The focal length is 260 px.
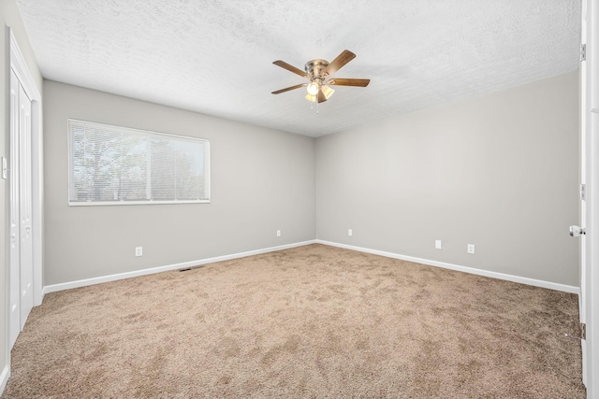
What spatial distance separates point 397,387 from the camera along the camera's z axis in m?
1.48

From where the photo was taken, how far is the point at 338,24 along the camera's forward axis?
79.7 inches

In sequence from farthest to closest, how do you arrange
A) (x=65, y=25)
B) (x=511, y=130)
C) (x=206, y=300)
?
(x=511, y=130)
(x=206, y=300)
(x=65, y=25)

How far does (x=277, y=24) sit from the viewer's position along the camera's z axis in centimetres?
203

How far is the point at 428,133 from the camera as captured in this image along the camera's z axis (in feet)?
13.1

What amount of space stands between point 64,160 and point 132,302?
187cm

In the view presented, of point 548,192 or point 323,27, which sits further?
point 548,192

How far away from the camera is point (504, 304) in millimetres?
2578

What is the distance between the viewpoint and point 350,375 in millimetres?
1581

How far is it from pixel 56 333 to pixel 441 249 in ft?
14.7

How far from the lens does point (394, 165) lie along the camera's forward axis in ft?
14.6

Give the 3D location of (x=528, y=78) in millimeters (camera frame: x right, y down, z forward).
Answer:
(2621, -1383, 2982)

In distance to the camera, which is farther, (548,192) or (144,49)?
(548,192)

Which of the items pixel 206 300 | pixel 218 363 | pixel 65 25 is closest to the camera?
pixel 218 363

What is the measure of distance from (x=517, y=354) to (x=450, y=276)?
1.77 metres

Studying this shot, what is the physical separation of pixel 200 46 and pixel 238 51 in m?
0.32

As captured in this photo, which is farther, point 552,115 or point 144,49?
point 552,115

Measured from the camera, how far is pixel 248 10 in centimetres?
188

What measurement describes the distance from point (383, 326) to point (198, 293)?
1.97 meters

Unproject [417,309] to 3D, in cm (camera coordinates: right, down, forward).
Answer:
(112, 105, 247)

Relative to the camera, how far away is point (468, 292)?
9.52ft

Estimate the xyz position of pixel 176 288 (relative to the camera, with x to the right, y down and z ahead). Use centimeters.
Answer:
(-146, 106, 309)

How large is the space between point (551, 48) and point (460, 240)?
93.7 inches
